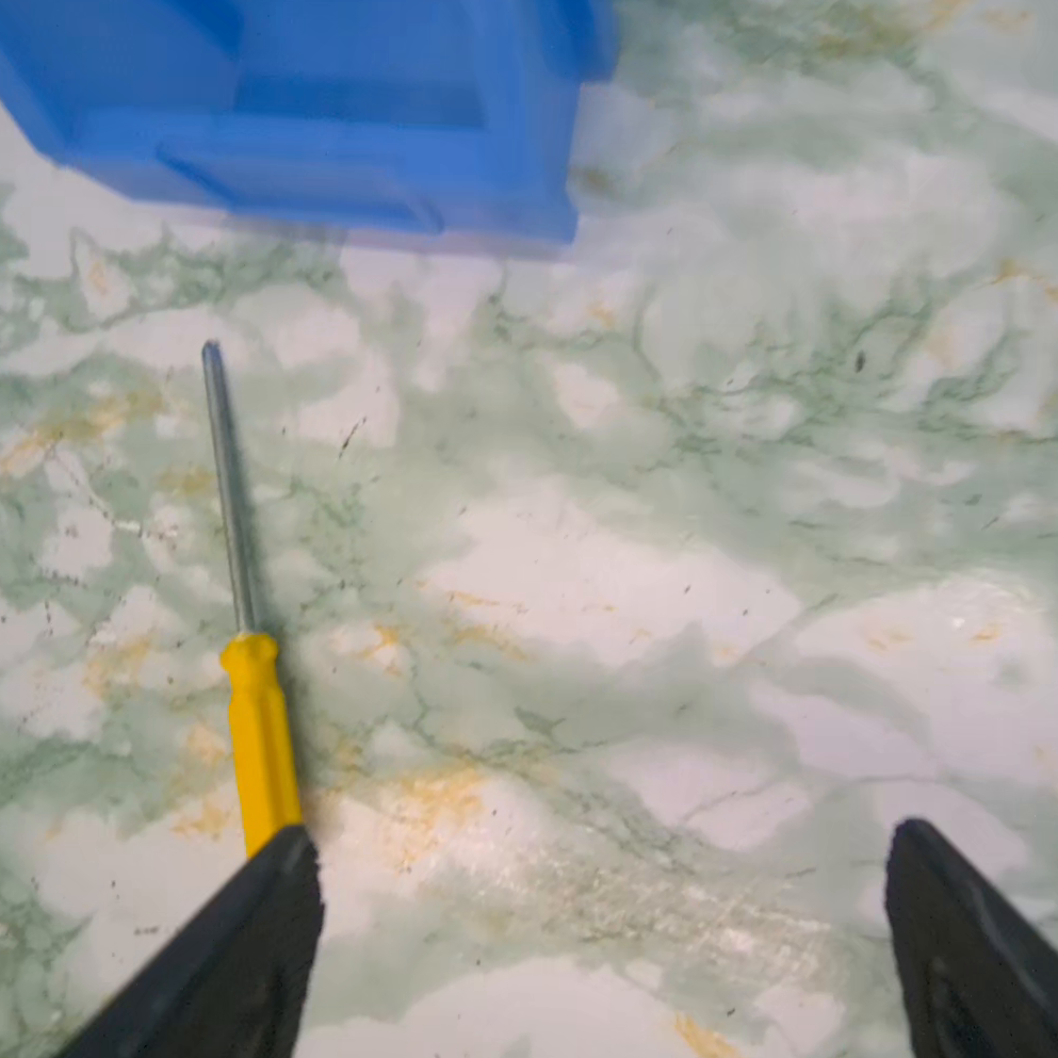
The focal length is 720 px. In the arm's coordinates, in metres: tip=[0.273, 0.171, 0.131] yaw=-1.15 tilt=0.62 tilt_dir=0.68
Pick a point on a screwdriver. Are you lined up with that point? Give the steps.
Screwdriver: pixel (261, 748)
Spot straight below the gripper: (643, 692)
Error right in the image: about -0.116 m
Error up in the image: about -0.016 m
Image right, in the arm's axes = (cos(yaw), sin(yaw)) = (cos(-1.15), sin(-1.15)) = (0.408, -0.913)
Image up, in the arm's axes = (-sin(yaw), cos(yaw)) = (0.913, 0.408)
Move = error right * image right + error up * image up = -0.116 * (0.408, -0.913) + (-0.016) * (0.913, 0.408) = (-0.062, 0.099) m
Target = tip + move = (0.273, 0.171) + (-0.062, 0.099) = (0.211, 0.270) m
Distance to move = sqrt((-0.062)^2 + 0.099^2) = 0.117 m
Lined up (within 0.02 m)? 0.117 >= 0.02, so no
